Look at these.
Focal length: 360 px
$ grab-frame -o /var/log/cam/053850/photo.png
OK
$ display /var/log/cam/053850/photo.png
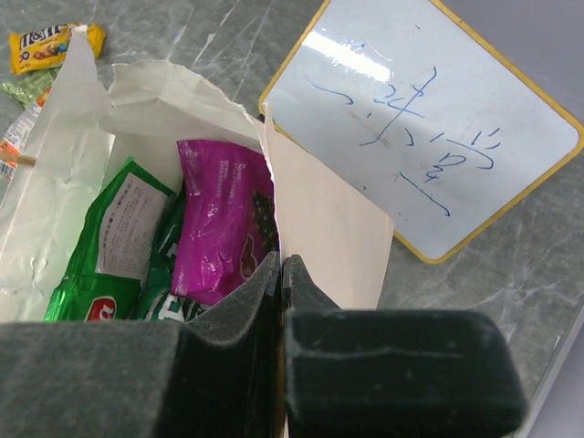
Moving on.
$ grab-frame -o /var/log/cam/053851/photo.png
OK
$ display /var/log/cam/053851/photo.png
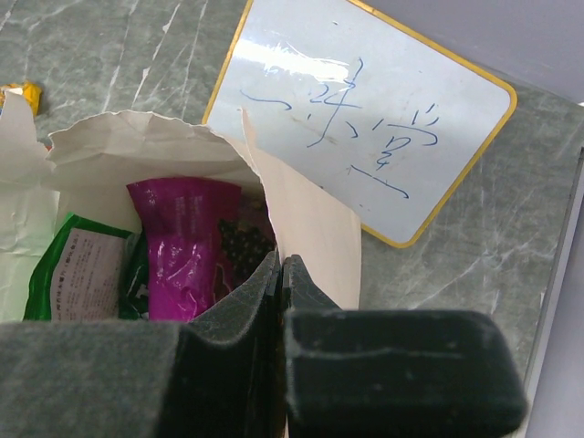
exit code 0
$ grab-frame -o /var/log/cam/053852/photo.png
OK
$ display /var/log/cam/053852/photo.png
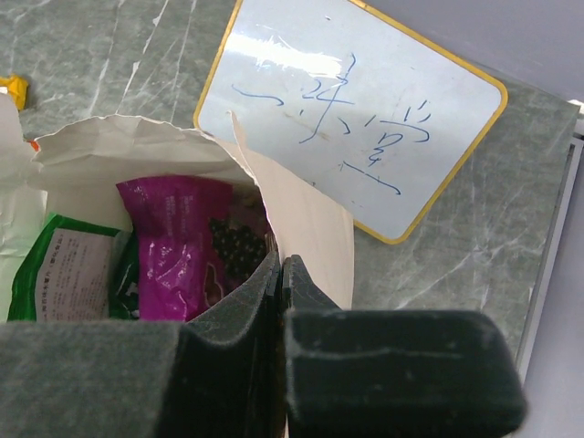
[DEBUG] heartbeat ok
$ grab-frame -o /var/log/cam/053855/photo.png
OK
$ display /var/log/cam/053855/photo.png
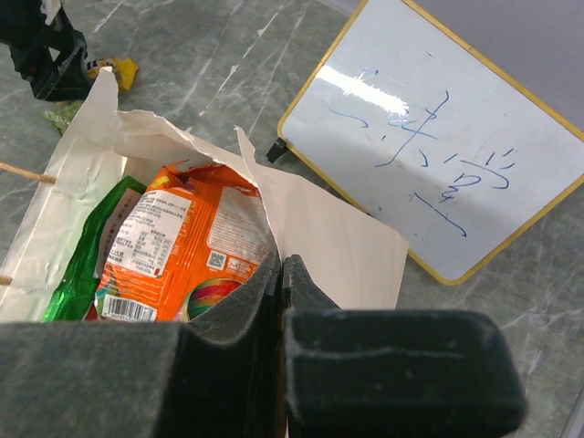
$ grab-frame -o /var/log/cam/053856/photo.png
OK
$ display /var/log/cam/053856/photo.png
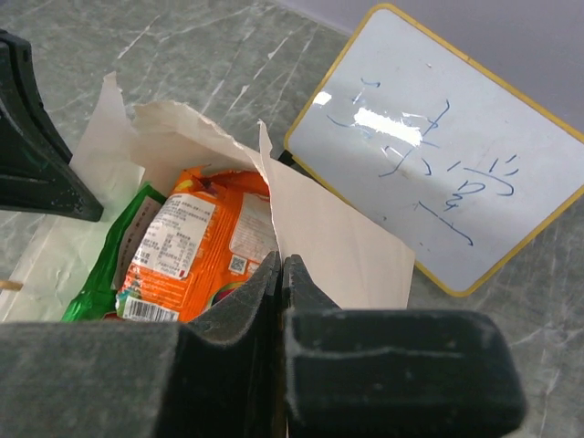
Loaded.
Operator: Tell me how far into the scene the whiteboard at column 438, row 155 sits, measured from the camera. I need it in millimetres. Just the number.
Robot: 404
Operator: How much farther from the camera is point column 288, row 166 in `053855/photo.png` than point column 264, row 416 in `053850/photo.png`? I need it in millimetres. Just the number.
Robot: 418
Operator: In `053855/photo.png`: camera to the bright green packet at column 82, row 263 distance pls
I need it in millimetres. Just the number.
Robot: 260
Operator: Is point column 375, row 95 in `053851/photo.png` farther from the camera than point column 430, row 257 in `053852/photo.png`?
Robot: no
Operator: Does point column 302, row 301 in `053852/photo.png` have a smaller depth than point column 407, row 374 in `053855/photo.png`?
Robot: no
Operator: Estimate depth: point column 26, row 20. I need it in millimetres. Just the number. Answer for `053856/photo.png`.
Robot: 637
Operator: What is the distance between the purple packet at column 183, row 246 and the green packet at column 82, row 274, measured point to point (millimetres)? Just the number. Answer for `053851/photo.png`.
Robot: 75
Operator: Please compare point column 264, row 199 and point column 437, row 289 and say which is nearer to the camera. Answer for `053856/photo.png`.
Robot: point column 264, row 199
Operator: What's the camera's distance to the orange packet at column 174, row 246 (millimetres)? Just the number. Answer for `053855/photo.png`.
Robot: 249
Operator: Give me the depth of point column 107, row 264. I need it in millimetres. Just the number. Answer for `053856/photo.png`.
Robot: 262
